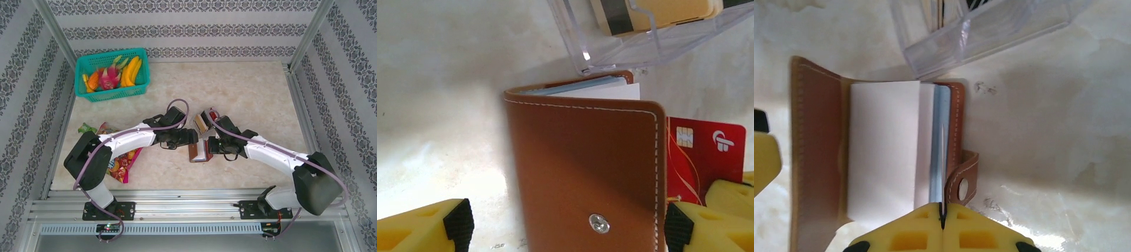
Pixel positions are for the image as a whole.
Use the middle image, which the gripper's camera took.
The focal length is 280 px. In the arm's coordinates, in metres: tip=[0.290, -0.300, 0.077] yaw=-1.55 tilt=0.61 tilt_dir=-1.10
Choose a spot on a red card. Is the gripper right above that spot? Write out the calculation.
Red card: at (704, 152)
Where the gripper would land: (517, 167)
Error right in the image ≈ 0.086 m
Error up in the image ≈ 0.003 m
Image right, in the arm's axes = (cos(yaw), sin(yaw)) = (cos(-1.55), sin(-1.55)) = (0.021, -1.000)
Image up, in the arm's axes = (-sin(yaw), cos(yaw)) = (1.000, 0.021)
Move = error right × image right + error up × image up = 0.086 × (0.021, -1.000) + 0.003 × (1.000, 0.021) = (0.005, -0.086) m
Goal = tip + move = (0.290, -0.300) + (0.005, -0.086) = (0.295, -0.386) m
Length of the move = √(0.005² + (-0.086)²) = 0.086 m
Lined up (within 0.02 m)? 0.086 ≥ 0.02, so no
